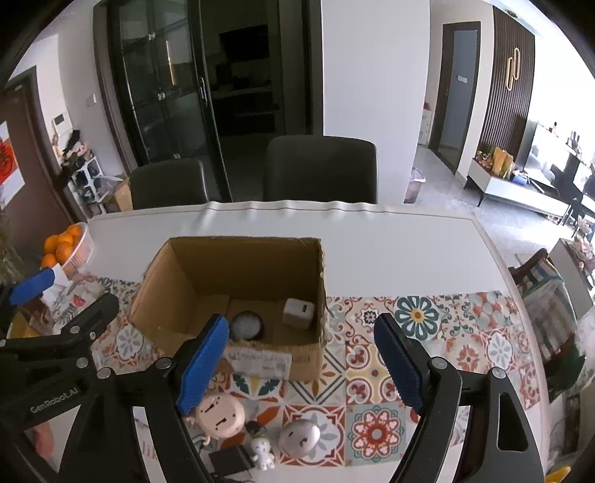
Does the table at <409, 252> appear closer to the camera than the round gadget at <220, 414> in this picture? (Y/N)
N
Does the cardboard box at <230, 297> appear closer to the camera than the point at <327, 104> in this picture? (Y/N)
Y
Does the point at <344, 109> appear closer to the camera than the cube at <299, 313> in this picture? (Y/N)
N
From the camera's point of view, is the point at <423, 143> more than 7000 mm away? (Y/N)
N
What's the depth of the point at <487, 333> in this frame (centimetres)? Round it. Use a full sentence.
The point at <487, 333> sits 32 cm from the camera.
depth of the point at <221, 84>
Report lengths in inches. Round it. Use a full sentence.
In camera coordinates, the point at <221, 84> has a depth of 94 in.
